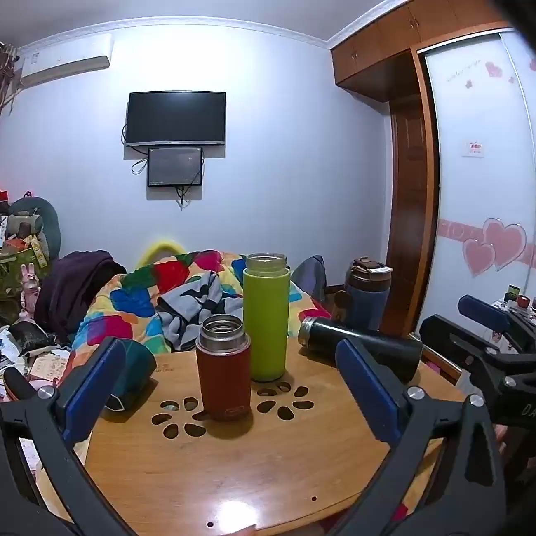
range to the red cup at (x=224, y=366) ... 24.6 centimeters.
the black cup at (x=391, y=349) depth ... 30.9 centimeters.
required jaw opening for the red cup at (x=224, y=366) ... 5.7 centimeters.
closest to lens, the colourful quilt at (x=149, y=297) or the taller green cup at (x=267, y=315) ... The taller green cup.
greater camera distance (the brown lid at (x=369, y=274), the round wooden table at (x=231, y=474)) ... The brown lid.
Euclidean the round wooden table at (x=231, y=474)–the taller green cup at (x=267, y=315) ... 20.3 centimeters.
